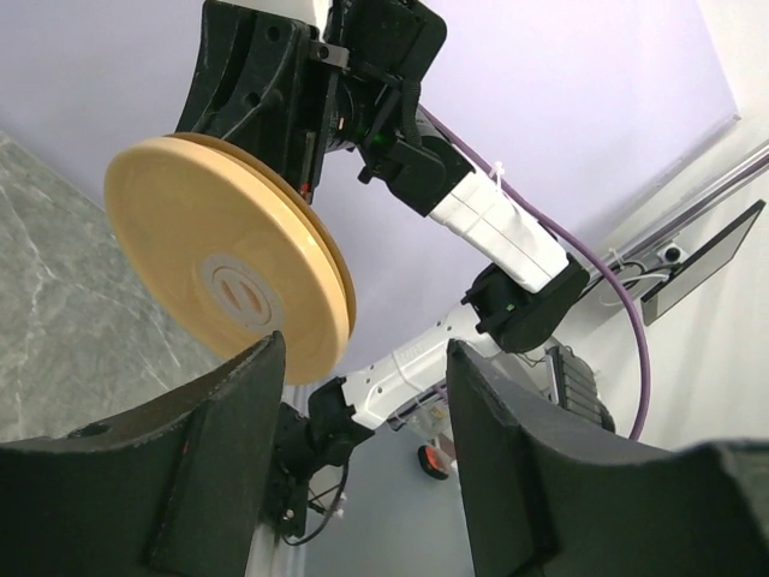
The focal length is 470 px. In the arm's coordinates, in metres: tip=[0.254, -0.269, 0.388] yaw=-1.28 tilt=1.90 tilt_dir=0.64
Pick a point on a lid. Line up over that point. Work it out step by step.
Lid: at (228, 269)
Where the gripper would land: below the image
Gap right in the image ~ -0.046 m
Gap up in the image ~ 0.042 m
Image right, in the arm's axes = (cos(yaw), sin(yaw)) = (cos(-1.28), sin(-1.28)) = (0.287, -0.958)
Image up, in the arm's axes = (-sin(yaw), cos(yaw)) = (0.958, 0.287)
Move = gap right * image right + gap up * image up = -0.046 * (0.287, -0.958) + 0.042 * (0.958, 0.287) = (0.027, 0.056) m
Target = tip + move = (0.254, -0.269) + (0.027, 0.056) = (0.281, -0.213) m
Distance to move = sqrt(0.027**2 + 0.056**2) = 0.062 m
Lined up to begin with (within 0.02 m)? 0.062 >= 0.02, so no
